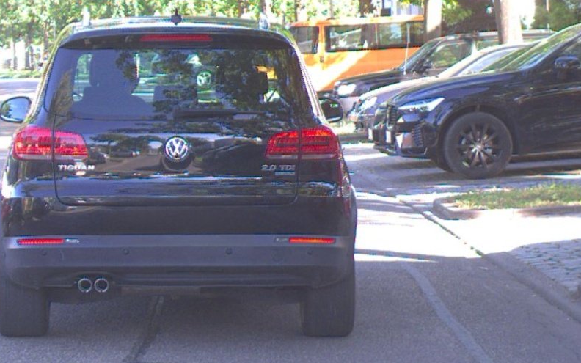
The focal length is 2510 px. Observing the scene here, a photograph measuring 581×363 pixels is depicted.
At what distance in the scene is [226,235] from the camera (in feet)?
38.9

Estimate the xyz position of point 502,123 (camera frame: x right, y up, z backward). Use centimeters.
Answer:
(228, 62, -2708)

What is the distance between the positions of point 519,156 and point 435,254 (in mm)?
8585

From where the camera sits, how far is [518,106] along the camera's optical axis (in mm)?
27138

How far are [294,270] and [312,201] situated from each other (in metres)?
0.33

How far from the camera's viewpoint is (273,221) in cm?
1177

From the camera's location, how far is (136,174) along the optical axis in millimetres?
11871

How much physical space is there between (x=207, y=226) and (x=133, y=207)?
0.36m

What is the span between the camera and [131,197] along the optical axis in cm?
1181

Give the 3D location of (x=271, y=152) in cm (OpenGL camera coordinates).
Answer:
(-9, 13, -1179)

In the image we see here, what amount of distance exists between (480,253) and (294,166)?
7.67 m

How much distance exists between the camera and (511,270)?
1799 centimetres

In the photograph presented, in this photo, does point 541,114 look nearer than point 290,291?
No

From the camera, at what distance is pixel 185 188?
11.8m

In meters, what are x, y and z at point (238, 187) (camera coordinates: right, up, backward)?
(-0.25, -0.03, -11.84)

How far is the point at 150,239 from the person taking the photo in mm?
11818

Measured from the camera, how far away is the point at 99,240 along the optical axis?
1176 cm

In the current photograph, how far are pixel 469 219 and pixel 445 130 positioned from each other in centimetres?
486

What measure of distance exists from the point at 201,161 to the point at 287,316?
1086mm

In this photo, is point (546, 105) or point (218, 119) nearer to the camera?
point (218, 119)
